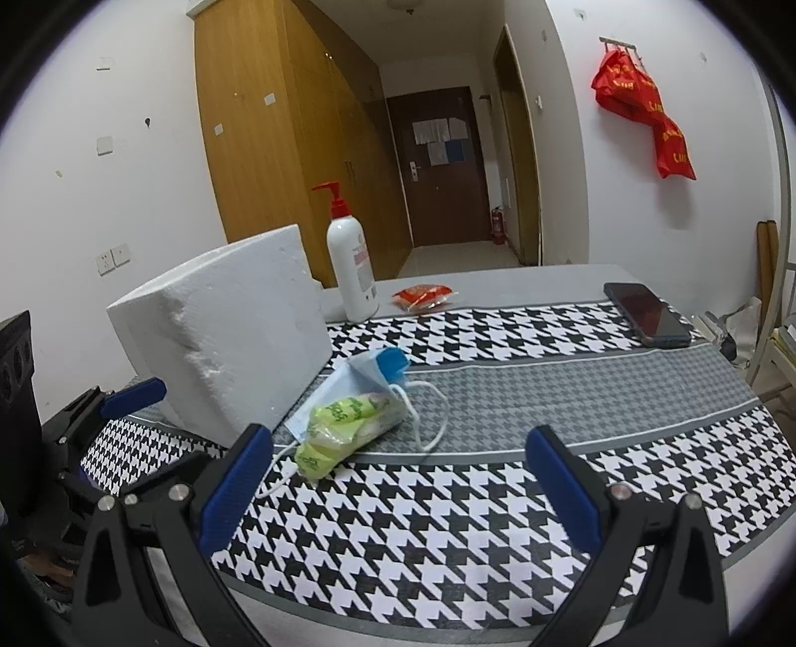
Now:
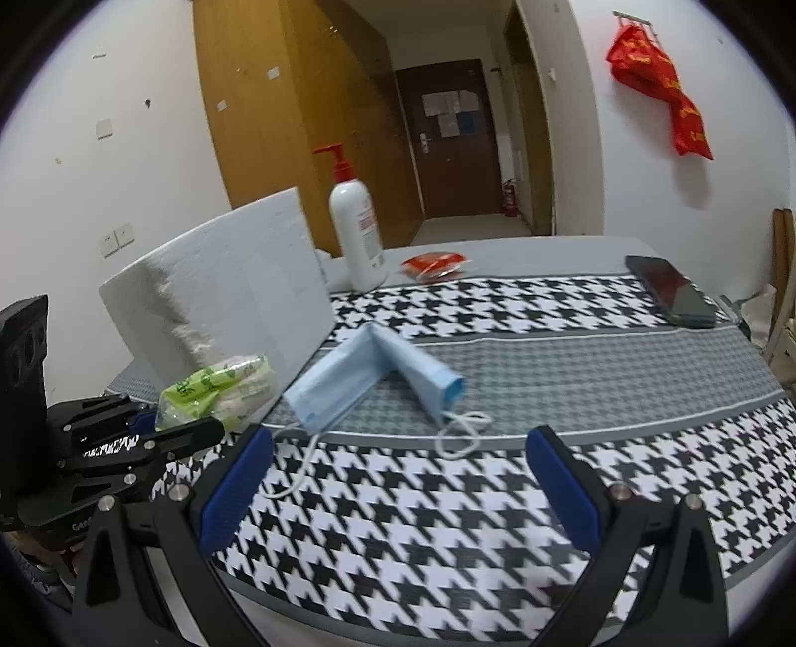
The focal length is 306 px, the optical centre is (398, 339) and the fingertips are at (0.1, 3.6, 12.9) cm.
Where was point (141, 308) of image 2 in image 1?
[153, 333]
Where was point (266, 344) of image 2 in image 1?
[272, 371]
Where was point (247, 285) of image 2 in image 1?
[254, 317]
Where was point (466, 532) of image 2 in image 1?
[456, 534]
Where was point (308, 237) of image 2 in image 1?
[308, 271]
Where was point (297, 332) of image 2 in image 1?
[298, 360]
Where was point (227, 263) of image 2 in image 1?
[236, 296]
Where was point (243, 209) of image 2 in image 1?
[250, 245]
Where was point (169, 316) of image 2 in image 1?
[182, 342]
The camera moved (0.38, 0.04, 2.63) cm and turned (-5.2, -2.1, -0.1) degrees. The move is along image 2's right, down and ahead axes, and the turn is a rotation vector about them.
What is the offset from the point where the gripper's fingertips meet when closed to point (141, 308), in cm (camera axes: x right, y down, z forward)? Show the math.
Same point in image 1: (153, 333)
Lens distortion: too large to triangulate
Depth ≈ 16.4 cm
Right of the camera ≈ -18.9 cm
Down from the camera ≈ -2.2 cm
Offset = (right, down, depth) - fingertips = (-18.9, -2.2, 16.4) - (0.1, 3.6, 12.9) = (-19.0, -5.8, 3.5) cm
Between the fingers? no
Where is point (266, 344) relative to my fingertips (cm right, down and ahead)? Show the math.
Same point in image 1: (272, 371)
Lens distortion: too large to triangulate
Depth ≈ 23.7 cm
Right of the camera ≈ -10.9 cm
Down from the camera ≈ 0.4 cm
Offset = (right, down, depth) - fingertips = (-10.9, 0.4, 23.7) - (0.1, 3.6, 12.9) = (-11.0, -3.2, 10.8) cm
Between the fingers? no
